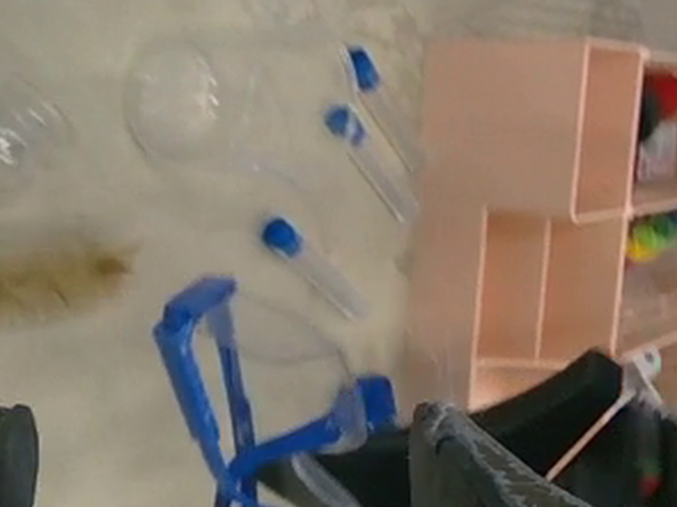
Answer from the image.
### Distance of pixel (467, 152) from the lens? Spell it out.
Fifty centimetres

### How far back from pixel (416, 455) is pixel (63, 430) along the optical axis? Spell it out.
Twenty-two centimetres

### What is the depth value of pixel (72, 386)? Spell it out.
Thirty-six centimetres

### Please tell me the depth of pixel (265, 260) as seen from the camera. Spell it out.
Forty-four centimetres

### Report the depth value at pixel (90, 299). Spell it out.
Thirty-seven centimetres

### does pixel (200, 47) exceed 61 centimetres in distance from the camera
No

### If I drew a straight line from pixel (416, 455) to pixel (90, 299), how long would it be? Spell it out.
Twenty-four centimetres

